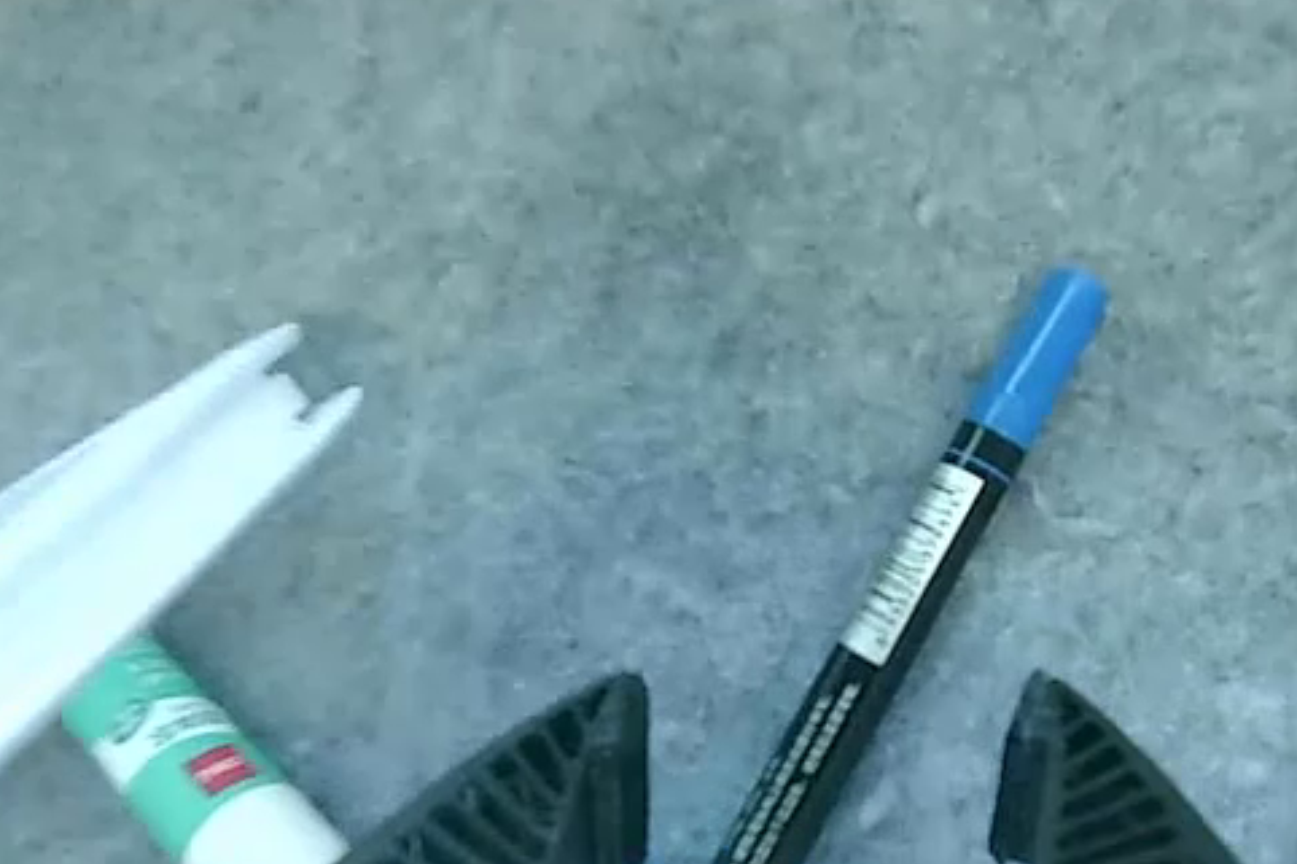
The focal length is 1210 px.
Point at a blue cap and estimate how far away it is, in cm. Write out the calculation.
Position in the image: (1040, 356)
Endpoints: (997, 432), (1086, 272)
Size in the image = sqrt((1086 - 997)**2 + (432 - 272)**2) = 183 px
Real size ~ 2.7 cm
Distance from the camera = focal length * real size / size in the image = 1210 * 2.7 / 183 = 17.9 cm
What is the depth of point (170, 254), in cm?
28.2
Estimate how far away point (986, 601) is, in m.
0.171
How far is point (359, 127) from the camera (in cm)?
26.7
